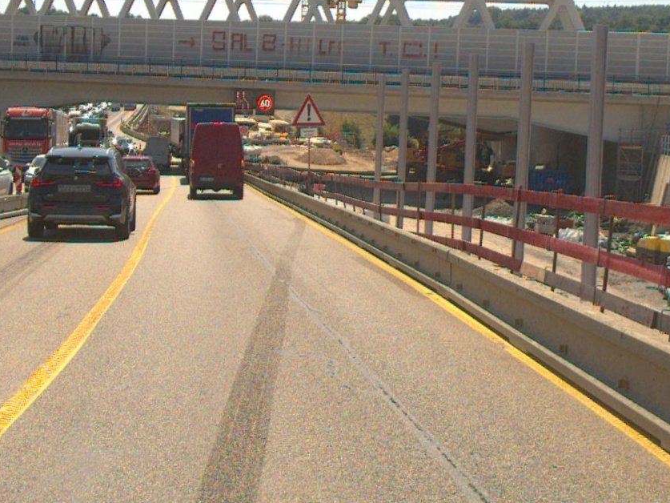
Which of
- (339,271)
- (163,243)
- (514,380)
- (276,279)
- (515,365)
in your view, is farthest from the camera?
(163,243)

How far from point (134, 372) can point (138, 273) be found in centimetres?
746

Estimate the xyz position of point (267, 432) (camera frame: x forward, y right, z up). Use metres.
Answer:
(7.34, -0.38, -0.97)

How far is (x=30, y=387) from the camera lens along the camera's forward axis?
27.9 feet

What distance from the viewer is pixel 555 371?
31.5ft

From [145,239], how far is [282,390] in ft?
49.5

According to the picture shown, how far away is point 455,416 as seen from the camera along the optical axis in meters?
7.89

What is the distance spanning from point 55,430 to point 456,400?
8.48ft

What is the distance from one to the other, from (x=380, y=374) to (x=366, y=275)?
773cm

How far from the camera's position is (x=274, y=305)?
1347 cm

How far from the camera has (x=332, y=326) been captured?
39.0 ft

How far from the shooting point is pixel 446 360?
10017 mm

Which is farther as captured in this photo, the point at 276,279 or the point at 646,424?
the point at 276,279

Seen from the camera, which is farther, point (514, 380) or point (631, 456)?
point (514, 380)

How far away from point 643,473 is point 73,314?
725cm

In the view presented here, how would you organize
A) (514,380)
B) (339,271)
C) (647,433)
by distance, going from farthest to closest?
(339,271)
(514,380)
(647,433)

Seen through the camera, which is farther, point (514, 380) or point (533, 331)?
point (533, 331)

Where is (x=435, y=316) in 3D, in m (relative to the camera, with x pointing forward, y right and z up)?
(12.67, 0.97, -0.60)

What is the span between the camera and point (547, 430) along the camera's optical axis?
7.58m

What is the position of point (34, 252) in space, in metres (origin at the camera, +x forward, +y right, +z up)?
(19.86, -4.63, -0.03)

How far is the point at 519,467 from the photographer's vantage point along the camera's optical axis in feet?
21.7

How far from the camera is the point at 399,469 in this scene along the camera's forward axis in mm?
6474

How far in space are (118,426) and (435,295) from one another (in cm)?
770
